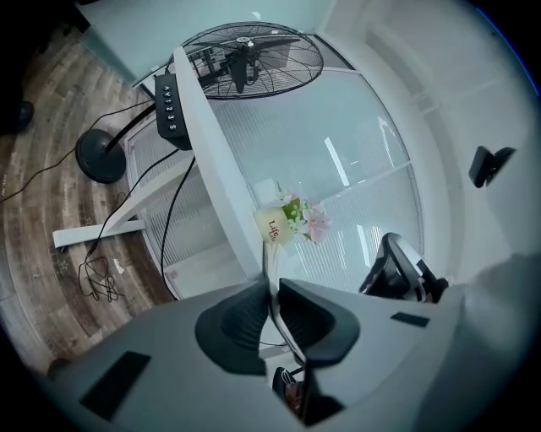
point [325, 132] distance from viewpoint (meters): 0.747
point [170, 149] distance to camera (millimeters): 642
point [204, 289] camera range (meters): 0.751
